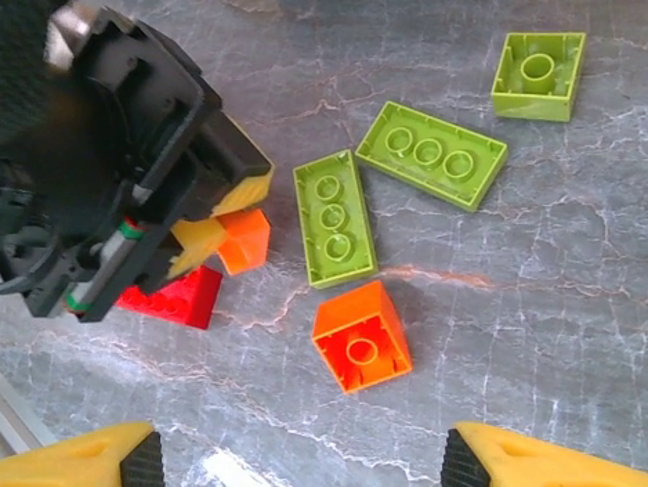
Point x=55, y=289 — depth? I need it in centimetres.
Point x=55, y=289 sits about 17.4 centimetres away.
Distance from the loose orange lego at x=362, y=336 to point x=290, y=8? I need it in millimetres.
About 215 millimetres apart.
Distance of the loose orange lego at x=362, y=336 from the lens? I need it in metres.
Estimated at 0.225 metres.
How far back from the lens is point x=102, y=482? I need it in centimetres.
Looks like 6.7 centimetres.
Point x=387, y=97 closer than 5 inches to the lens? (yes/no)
no
